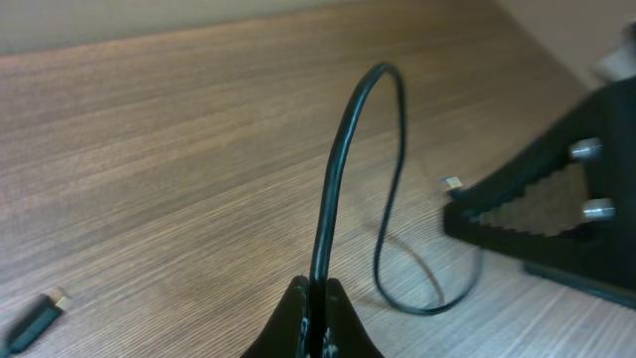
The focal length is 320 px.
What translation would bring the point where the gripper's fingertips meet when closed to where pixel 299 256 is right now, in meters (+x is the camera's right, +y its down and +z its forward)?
(-0.017, 0.039, 0.212)

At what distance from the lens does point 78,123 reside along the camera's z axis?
0.310 metres

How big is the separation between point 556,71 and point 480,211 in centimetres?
65.2

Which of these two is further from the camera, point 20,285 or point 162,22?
point 162,22

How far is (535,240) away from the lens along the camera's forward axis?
0.371ft

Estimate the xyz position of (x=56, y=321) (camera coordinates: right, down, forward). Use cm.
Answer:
(-19.3, 10.4, 23.5)

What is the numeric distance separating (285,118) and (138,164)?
163 millimetres

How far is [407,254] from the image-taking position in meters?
0.339

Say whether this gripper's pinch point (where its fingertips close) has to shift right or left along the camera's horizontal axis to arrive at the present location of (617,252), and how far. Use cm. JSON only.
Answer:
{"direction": "right", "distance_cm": 8.6}

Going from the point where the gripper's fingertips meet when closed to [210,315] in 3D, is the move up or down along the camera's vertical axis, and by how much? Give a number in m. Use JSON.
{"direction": "down", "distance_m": 0.078}

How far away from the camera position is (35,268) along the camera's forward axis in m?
0.247

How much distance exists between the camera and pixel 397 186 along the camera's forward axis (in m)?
0.378

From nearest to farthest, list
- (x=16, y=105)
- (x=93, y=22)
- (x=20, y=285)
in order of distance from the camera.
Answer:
(x=20, y=285)
(x=16, y=105)
(x=93, y=22)

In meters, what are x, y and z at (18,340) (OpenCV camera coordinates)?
(-0.210, 0.113, 0.224)

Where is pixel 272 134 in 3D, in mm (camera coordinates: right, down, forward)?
(-52, -51, 366)

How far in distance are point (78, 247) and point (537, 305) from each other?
45.6 cm

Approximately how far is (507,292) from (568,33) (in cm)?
55.3

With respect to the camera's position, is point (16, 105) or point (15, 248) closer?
point (15, 248)

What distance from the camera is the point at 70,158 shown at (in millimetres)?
293

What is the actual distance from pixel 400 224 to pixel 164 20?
371 mm

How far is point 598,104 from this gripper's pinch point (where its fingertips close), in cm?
11.2

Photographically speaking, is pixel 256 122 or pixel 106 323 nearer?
pixel 106 323

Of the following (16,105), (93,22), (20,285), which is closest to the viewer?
(20,285)

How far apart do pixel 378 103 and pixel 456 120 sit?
0.404 ft

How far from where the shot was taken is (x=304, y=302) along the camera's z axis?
76 millimetres

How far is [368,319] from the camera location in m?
0.296

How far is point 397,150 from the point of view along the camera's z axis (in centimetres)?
40.5
